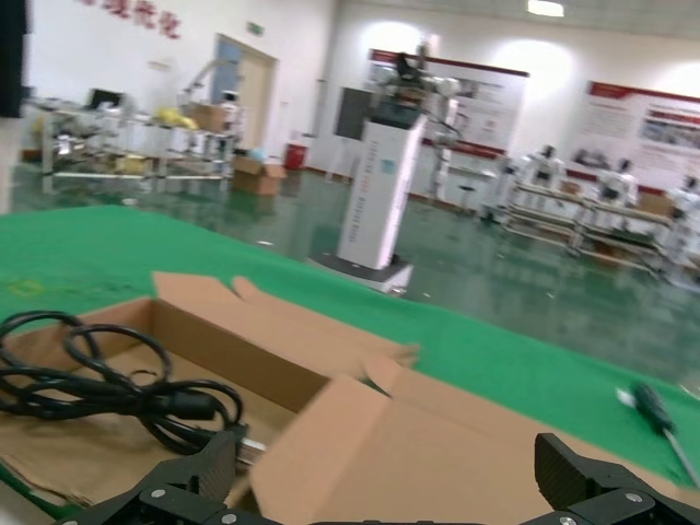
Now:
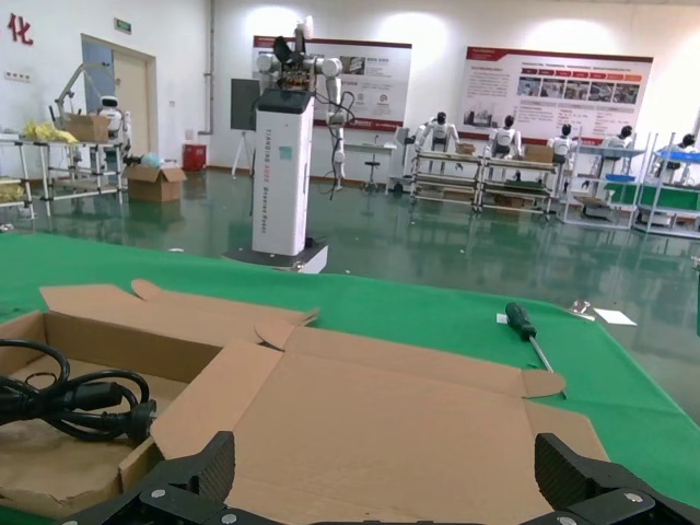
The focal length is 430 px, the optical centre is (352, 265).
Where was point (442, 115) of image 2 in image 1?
[550, 149]
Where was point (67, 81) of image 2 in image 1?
[197, 73]
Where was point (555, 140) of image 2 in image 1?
[675, 192]
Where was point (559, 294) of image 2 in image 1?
[655, 363]
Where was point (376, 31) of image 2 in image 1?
[495, 56]
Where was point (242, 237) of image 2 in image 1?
[326, 241]
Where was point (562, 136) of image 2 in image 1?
[685, 189]
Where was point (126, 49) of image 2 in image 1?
[253, 50]
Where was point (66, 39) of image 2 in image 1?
[204, 37]
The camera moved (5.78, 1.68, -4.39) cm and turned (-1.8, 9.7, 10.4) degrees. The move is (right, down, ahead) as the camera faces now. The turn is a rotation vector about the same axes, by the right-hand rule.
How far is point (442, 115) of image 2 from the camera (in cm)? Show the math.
Same point in image 1: (550, 149)
Lens distortion: small
Corrected for the turn = (550, 149) rotated by (1.8, -9.7, -10.4) degrees = (446, 115)
Shift in x = 446 - 442 = 4 px, too small to triangulate
Depth ~ 599.4 cm
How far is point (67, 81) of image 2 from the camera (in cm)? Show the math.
Same point in image 1: (197, 73)
Lens distortion: small
Corrected for the turn = (197, 73) rotated by (1.8, -9.7, -10.4) degrees = (68, 80)
Shift in x = 68 - 67 = 1 px, too small to triangulate
Depth ~ 497.4 cm
